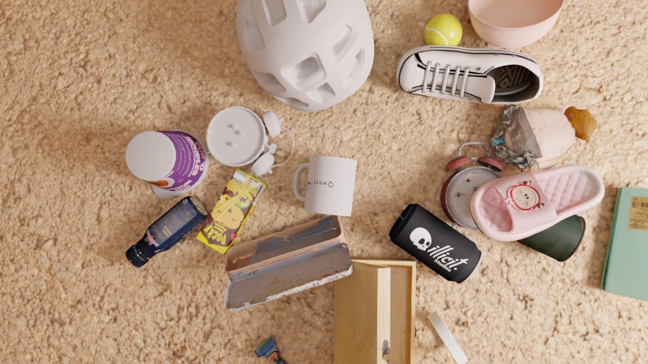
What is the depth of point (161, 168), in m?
0.75
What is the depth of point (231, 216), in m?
0.84
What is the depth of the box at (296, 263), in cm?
78.6
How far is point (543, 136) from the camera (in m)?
0.76
